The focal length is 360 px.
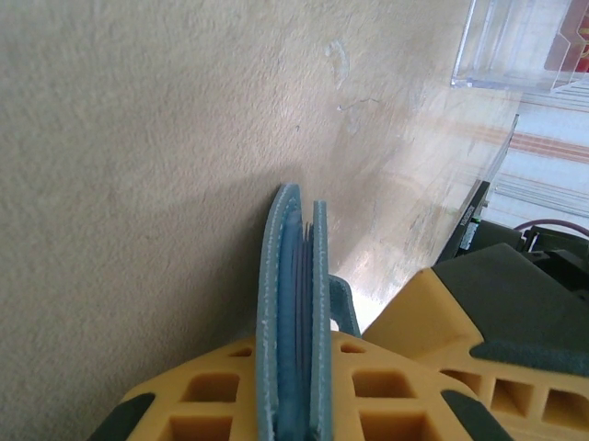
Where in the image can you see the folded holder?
[294,258]

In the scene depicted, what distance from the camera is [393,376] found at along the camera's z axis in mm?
71

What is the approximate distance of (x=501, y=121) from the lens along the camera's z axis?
0.45 metres

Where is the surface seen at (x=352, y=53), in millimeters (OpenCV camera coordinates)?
(17, -46, 100)

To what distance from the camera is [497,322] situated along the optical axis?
0.290 ft

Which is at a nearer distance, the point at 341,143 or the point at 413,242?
the point at 341,143

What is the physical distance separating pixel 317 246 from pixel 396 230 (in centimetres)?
14.0

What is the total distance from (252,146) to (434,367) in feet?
0.23

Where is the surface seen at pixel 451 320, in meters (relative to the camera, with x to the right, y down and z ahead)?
(0.041, 0.026, 0.091)

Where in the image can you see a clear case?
[497,47]

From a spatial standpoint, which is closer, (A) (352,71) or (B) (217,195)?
(B) (217,195)

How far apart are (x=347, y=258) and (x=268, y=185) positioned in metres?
0.08

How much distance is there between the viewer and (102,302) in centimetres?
6.1

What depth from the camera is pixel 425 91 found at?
164 mm

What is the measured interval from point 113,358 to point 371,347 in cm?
5.3

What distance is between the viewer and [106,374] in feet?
0.22

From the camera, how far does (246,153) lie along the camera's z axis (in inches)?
3.08

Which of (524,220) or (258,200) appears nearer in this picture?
(258,200)

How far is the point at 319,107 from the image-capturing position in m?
0.10

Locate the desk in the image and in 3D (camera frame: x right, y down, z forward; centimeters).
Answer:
(121,184), at (-2.7, -0.5, 5.7)
